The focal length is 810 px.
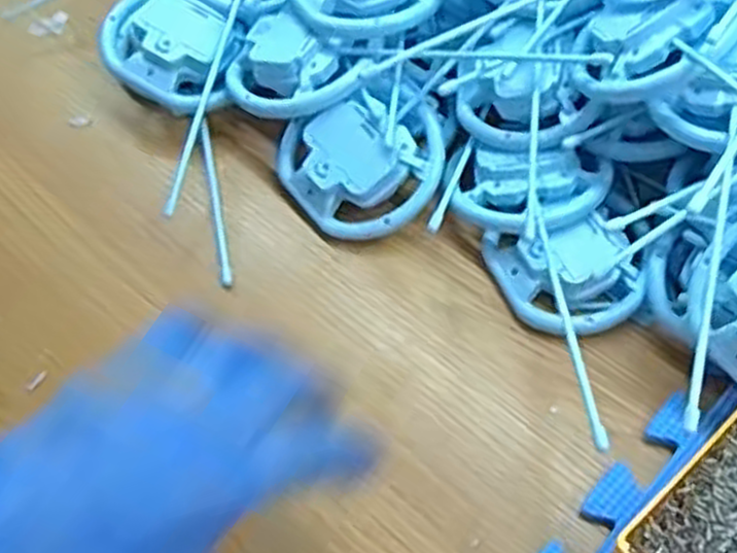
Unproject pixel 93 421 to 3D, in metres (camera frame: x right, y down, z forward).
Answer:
(-0.088, 0.046, 0.283)

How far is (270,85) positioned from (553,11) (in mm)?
182

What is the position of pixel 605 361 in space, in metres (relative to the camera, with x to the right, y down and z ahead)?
(0.138, 0.050, 0.461)

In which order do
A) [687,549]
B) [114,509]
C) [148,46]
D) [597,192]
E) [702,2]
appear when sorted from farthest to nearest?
[148,46], [597,192], [702,2], [687,549], [114,509]

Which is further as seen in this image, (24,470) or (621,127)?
(621,127)

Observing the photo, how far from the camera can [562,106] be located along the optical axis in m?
0.47

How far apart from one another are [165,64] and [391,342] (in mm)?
232

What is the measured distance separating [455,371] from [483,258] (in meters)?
0.07

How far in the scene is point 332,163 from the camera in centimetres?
49.3

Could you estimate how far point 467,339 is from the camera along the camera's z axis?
0.47 m

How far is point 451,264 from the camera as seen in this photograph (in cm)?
49.6

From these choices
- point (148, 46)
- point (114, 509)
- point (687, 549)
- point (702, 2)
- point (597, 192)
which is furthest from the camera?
point (148, 46)

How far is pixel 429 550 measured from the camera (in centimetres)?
41.1

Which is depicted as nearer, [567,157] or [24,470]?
[24,470]

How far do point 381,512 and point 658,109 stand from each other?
258mm

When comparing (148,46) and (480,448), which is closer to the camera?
(480,448)

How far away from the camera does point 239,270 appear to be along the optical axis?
1.636 feet

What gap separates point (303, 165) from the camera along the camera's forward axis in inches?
19.95

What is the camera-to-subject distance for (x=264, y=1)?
0.53 m

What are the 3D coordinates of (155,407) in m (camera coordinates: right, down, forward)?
(-0.071, 0.044, 0.293)

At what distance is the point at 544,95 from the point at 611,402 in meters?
0.18

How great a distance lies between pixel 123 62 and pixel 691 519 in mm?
435

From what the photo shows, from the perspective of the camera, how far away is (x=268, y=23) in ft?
1.74
